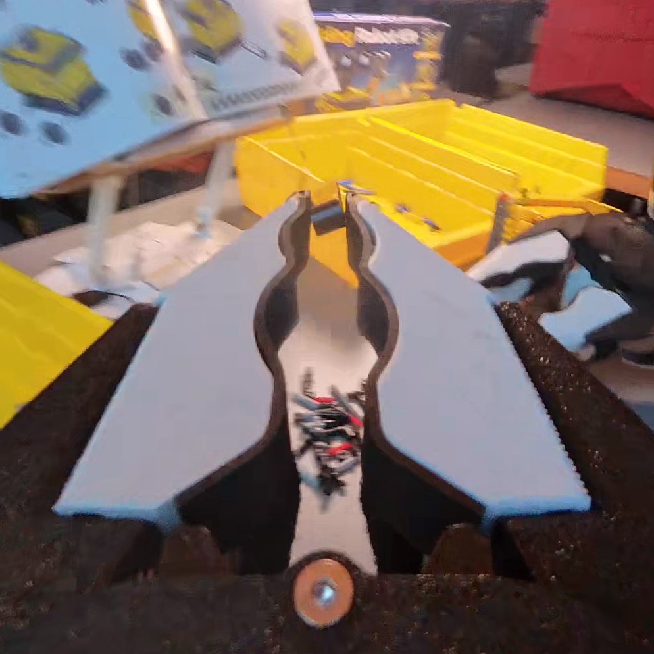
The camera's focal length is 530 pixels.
what depth is the stand at [101, 225] at
Give it in millimetres.

448 mm.

From where the camera stands, is the black beam at [327, 218] or the point at [585, 347] closer?

The black beam at [327, 218].

Find which of the point at [605, 555] and the yellow divided bin at [425, 166] lies farther from the camera.

The yellow divided bin at [425, 166].

